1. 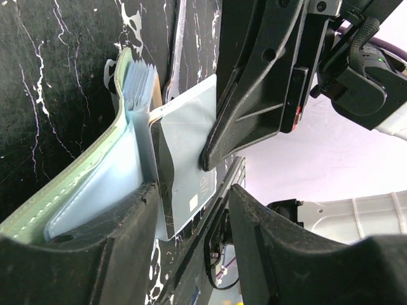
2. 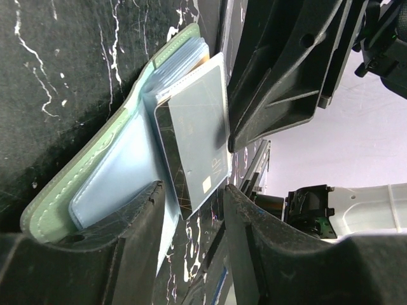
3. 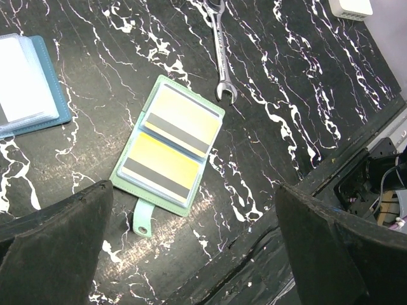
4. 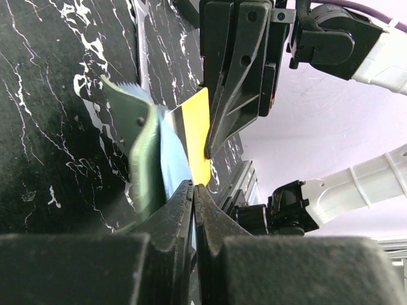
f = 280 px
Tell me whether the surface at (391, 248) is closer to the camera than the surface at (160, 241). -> No.
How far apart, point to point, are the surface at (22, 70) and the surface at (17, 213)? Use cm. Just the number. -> 9.4
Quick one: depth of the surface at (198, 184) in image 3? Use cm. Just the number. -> 34.8
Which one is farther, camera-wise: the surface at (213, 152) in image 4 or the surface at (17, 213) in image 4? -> surface at (213, 152) in image 4
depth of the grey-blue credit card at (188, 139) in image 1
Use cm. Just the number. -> 15.0
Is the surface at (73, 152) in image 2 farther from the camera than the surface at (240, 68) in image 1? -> No.
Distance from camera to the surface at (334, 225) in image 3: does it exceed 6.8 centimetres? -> Yes.
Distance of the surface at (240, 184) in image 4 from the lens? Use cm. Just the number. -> 64.9
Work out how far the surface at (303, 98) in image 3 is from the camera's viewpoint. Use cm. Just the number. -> 48.0
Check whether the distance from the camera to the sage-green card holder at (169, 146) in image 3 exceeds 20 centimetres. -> Yes.
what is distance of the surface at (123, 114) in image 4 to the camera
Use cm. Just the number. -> 16.6
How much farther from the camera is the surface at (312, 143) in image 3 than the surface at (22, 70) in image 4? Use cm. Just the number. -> 28.8
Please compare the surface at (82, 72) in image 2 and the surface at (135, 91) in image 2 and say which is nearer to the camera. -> surface at (82, 72) in image 2
